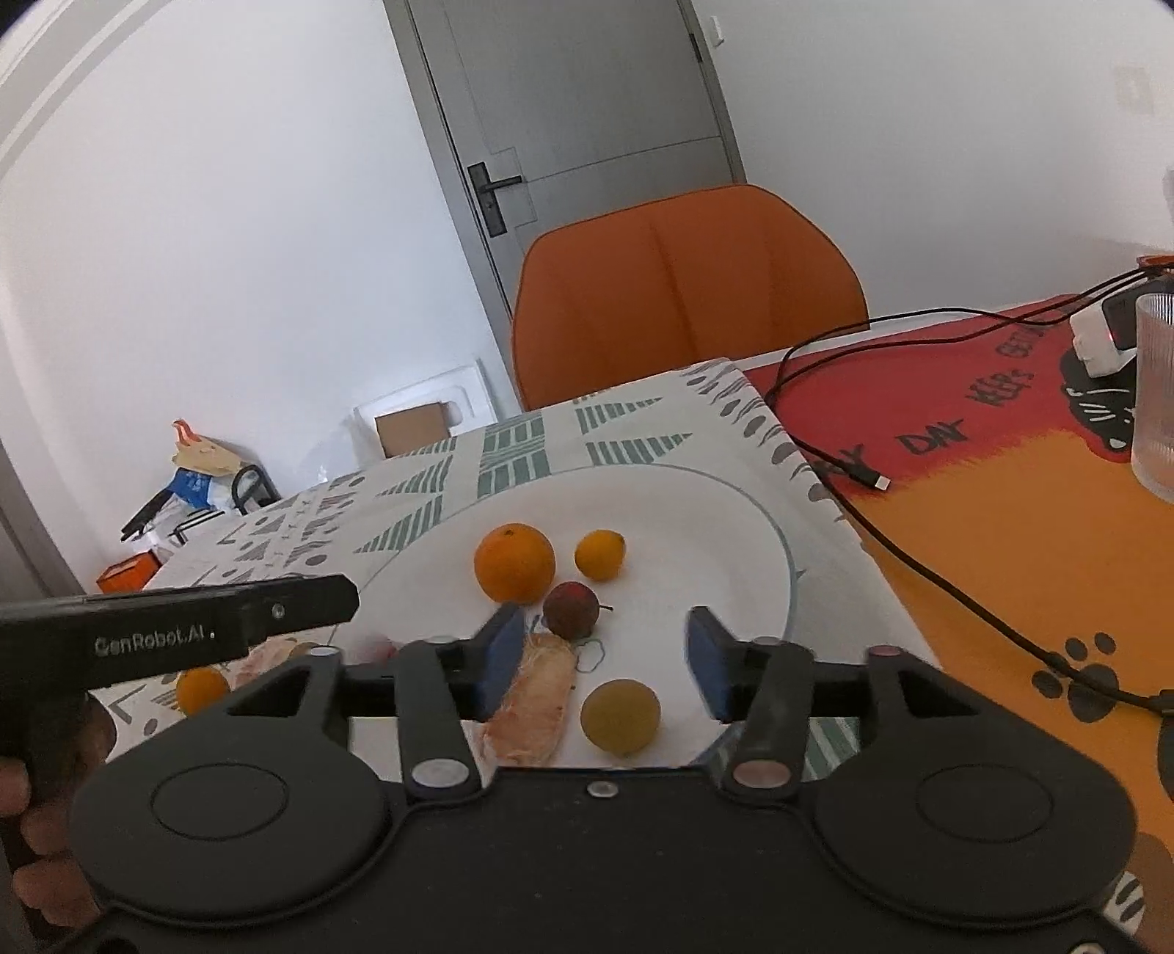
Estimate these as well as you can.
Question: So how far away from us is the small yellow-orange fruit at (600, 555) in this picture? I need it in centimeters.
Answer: approx. 25.9 cm

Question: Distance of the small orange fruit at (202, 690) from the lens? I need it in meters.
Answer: approx. 0.244 m

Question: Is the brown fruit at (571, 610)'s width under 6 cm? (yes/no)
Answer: yes

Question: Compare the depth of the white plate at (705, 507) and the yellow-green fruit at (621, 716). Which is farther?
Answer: the white plate

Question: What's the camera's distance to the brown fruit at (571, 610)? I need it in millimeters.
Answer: approx. 232 mm

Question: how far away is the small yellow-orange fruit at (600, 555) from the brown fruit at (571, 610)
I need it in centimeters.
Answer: approx. 3.6 cm

